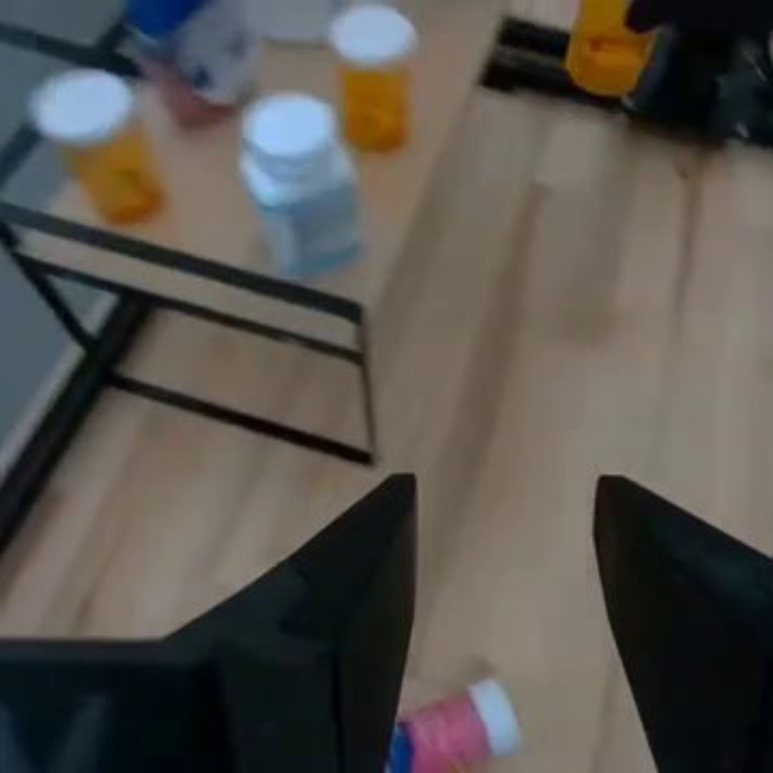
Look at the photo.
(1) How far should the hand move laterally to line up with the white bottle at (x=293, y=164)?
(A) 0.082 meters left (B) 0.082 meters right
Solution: A
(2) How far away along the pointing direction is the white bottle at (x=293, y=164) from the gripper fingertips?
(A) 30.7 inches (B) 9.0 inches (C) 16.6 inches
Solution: B
